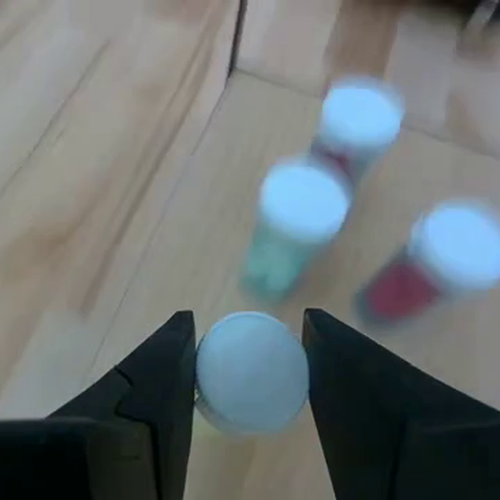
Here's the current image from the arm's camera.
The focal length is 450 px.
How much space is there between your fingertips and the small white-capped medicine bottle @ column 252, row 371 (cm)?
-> 1.6 centimetres
